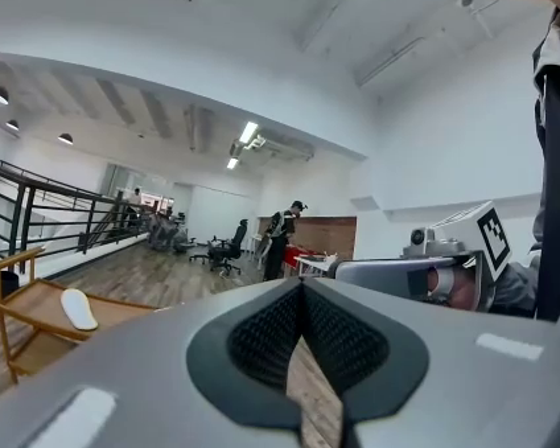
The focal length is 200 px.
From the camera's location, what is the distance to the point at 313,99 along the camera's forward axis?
1.897 m

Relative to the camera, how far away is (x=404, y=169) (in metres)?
1.870

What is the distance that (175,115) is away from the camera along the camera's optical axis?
4490 millimetres

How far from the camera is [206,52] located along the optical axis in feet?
4.805

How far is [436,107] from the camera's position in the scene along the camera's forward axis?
4.809 feet

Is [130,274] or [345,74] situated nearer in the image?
[345,74]

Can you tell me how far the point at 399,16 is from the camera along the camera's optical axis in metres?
1.090

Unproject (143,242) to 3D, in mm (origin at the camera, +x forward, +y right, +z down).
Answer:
(5063, -3757, 637)

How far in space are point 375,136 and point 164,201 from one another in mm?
6444

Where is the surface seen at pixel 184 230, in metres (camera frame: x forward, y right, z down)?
(5.223, -2.583, 0.241)

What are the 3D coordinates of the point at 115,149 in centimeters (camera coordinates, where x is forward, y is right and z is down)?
(530.6, -552.1, -215.6)

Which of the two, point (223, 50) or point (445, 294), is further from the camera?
point (223, 50)

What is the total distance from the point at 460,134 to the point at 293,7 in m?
2.208

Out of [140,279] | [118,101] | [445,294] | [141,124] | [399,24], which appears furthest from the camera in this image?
[141,124]

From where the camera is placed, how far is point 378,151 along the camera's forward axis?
7.189 feet

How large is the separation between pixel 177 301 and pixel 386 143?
3.229 metres

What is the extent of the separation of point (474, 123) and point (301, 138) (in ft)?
5.748

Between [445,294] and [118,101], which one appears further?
[118,101]

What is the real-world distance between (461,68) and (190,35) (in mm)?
2858

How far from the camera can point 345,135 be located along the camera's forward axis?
2.045 metres

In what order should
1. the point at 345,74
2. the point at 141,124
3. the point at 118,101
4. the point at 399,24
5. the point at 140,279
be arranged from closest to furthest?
the point at 399,24, the point at 345,74, the point at 140,279, the point at 118,101, the point at 141,124

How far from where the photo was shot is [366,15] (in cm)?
120.5

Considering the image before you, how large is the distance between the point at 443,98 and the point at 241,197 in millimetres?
5655
